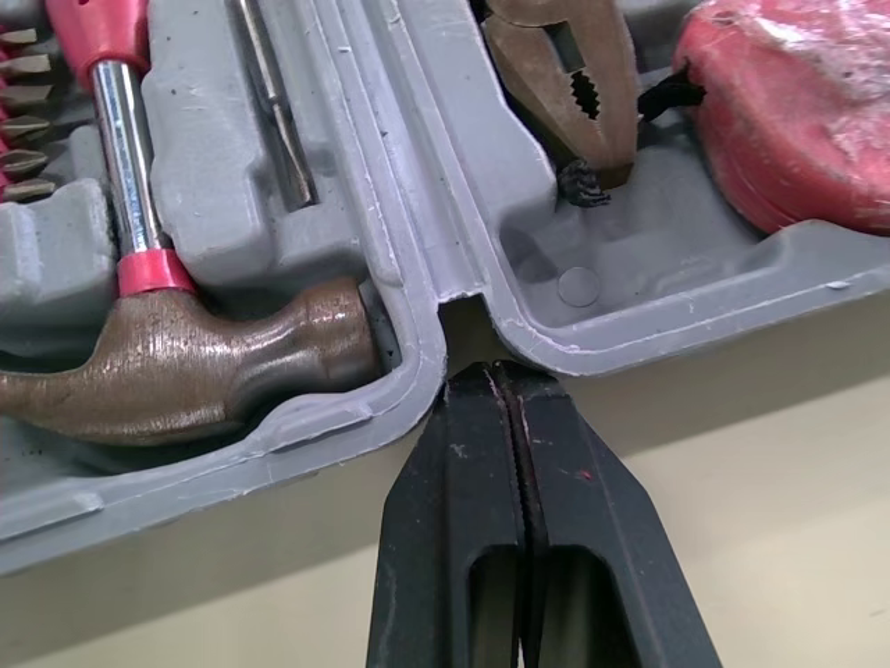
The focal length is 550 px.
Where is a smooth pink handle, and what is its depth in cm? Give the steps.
Pixel: (98, 31)
Endpoints: (61, 45), (148, 45)
Size in the image = 148 − 61 = 87 px
True size ≈ 1.8 cm
Depth = focal length × true size ÷ size in the image = 550 × 1.8 ÷ 87 = 11.4 cm
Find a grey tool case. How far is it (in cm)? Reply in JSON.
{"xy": [440, 209], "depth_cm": 9.2}
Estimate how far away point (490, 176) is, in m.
0.097
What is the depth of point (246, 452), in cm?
8.3
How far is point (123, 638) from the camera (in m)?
0.099
